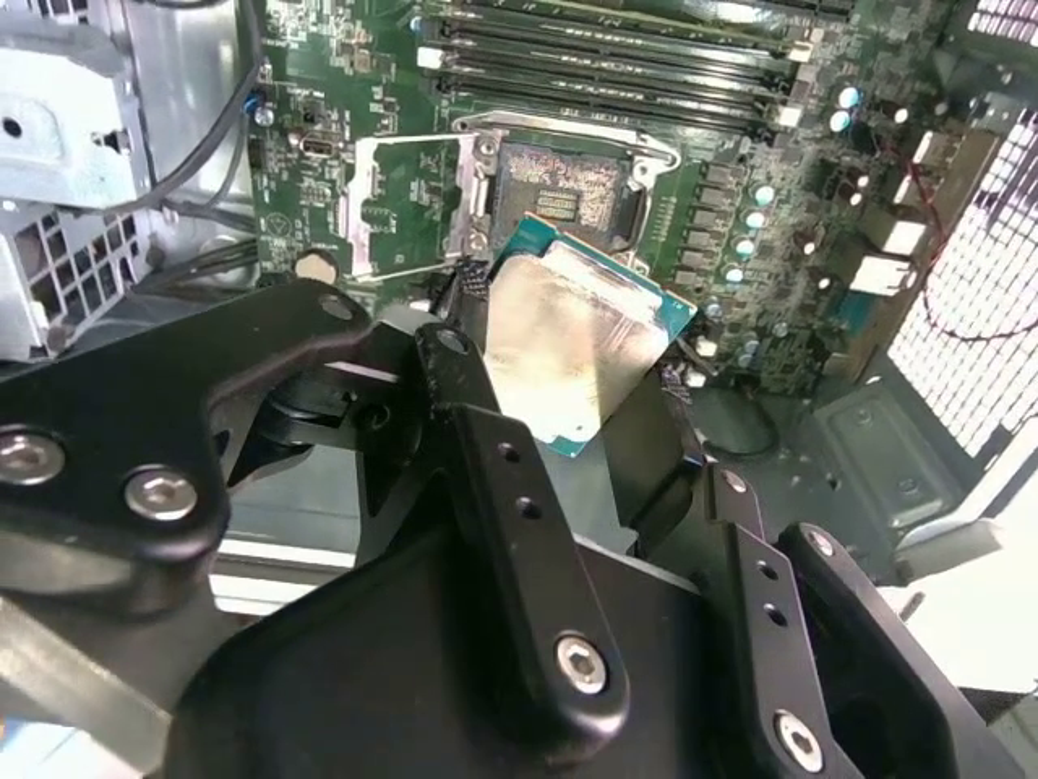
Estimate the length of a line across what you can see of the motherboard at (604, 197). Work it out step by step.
True span ≈ 30.1 cm
Endpoints: (255, 197), (917, 197)
Apparent span = 917 − 255 = 662 px
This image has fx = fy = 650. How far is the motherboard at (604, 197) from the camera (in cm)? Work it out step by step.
Depth = focal length × true span ÷ apparent span = 650 × 30.1 ÷ 662 = 29.6 cm
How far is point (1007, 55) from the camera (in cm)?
22.7
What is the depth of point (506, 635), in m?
0.063
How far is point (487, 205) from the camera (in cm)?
29.9
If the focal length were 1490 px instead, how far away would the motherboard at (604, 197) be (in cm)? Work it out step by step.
Depth = focal length × true span ÷ apparent span = 1490 × 30.1 ÷ 662 = 67.7 cm
